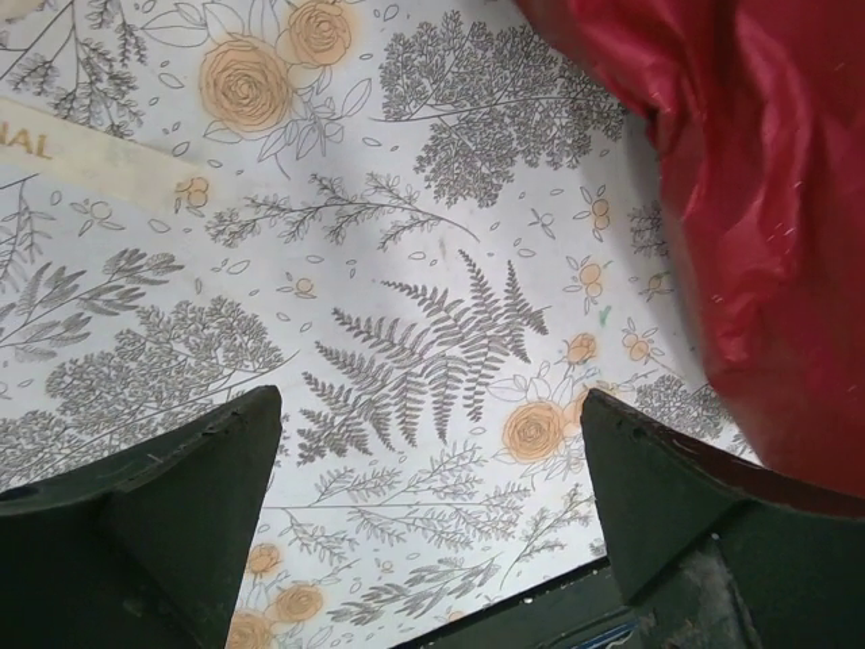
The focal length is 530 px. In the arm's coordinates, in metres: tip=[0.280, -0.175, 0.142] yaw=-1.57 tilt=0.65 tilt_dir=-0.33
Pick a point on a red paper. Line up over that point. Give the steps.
Red paper: pixel (746, 87)
Going straight down, the gripper lands at: (369, 304)
Gap right in the picture ≈ 0.134 m
Gap up in the picture ≈ 0.097 m
Picture right, in the arm's axes = (cos(yaw), sin(yaw)) = (cos(-1.57), sin(-1.57)) = (0.001, -1.000)
Picture up, in the arm's axes = (-sin(yaw), cos(yaw)) = (1.000, 0.001)
Move = gap right × picture right + gap up × picture up = 0.134 × (0.001, -1.000) + 0.097 × (1.000, 0.001) = (0.097, -0.134) m
Goal = tip + move = (0.280, -0.175) + (0.097, -0.134) = (0.377, -0.309) m
Length of the move = √(0.097² + (-0.134)²) = 0.165 m
Lined up to begin with (within 0.02 m)? 0.165 ≥ 0.02, so no
